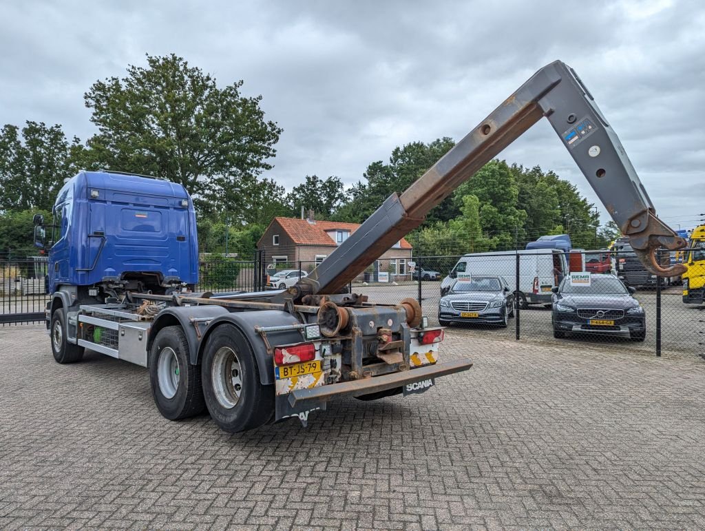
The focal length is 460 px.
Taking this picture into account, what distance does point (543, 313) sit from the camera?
16422mm

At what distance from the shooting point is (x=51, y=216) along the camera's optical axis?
8.42m

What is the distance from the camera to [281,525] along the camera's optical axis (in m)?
2.88

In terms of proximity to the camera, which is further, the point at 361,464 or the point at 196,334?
the point at 196,334

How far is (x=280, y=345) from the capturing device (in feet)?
13.0

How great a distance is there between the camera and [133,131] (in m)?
23.0

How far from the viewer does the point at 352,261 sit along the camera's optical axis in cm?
498

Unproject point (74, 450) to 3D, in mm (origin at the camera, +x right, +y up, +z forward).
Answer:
(-2431, -1610, 4035)

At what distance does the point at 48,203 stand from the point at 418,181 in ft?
229

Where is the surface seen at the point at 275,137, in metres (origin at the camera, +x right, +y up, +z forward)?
(-4.34, 7.24, 26.12)

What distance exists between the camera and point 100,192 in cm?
736

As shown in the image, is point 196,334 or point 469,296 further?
point 469,296

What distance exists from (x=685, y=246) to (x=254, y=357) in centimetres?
355

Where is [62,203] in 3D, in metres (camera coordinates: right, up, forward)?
(-4.97, 1.06, 7.91)

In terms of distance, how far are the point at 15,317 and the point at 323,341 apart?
11195 millimetres

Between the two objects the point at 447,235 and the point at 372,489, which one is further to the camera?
the point at 447,235

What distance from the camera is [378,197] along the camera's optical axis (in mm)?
70312

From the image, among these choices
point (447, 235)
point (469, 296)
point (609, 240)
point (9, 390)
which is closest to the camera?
point (9, 390)

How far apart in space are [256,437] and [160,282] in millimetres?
4561

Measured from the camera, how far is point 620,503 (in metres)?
3.20

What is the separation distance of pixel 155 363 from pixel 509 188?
55764 mm

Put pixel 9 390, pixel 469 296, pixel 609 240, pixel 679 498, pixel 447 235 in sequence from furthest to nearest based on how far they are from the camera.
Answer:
pixel 447 235
pixel 609 240
pixel 469 296
pixel 9 390
pixel 679 498

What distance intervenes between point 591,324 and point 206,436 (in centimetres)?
845
